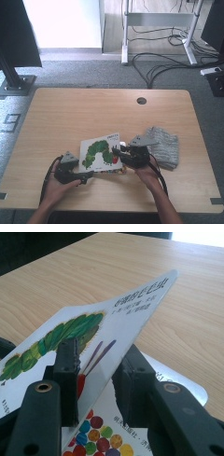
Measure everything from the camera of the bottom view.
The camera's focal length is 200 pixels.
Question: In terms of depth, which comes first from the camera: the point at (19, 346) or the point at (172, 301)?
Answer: the point at (19, 346)

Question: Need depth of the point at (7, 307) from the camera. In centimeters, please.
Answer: 33.1cm

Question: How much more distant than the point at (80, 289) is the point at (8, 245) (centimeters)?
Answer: 66.2cm

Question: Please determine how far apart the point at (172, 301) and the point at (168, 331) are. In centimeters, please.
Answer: 6.6cm

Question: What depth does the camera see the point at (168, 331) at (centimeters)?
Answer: 26.2cm

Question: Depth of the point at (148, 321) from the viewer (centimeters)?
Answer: 27.7cm

